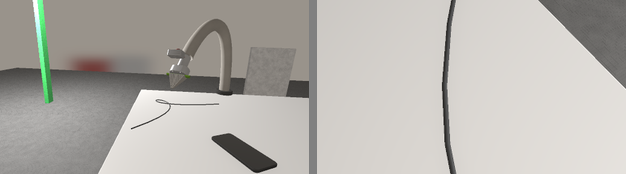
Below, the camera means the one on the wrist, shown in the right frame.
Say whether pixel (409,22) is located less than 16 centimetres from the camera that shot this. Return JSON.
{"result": false}

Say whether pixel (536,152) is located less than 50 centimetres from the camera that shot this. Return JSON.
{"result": true}

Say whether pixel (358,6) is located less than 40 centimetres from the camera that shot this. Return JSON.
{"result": true}

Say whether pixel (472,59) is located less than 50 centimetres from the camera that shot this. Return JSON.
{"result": true}

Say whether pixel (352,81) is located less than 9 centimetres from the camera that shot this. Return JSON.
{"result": false}

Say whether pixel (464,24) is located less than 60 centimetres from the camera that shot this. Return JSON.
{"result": true}

